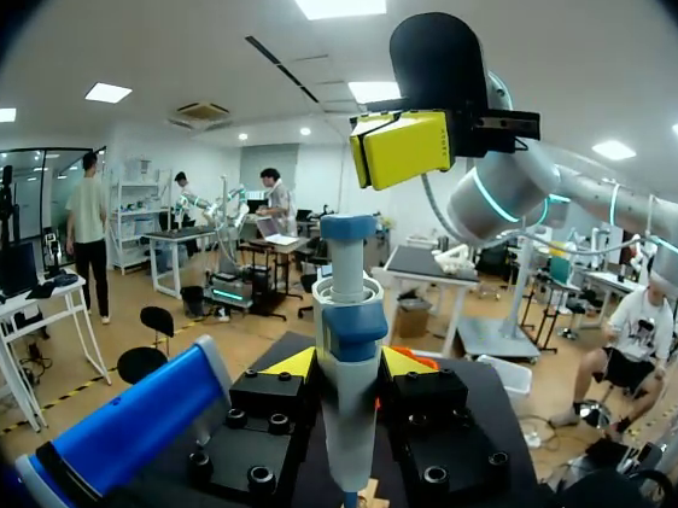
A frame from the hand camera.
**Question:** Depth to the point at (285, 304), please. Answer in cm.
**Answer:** Close to 287.0 cm.

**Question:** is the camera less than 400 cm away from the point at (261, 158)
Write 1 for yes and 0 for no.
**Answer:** 0

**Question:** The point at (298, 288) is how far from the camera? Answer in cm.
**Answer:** I'd estimate 340.6 cm.

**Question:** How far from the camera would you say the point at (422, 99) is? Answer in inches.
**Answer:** The point at (422, 99) sits about 6.0 in away.

